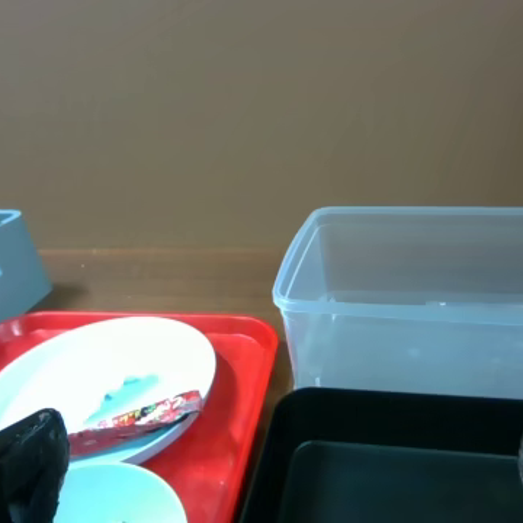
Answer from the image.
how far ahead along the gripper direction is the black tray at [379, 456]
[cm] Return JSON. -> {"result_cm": 16.0}
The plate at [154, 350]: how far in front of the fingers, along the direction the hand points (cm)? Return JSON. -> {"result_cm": 28.1}
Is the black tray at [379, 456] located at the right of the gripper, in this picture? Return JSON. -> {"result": true}
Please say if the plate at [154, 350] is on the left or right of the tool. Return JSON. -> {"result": "left"}
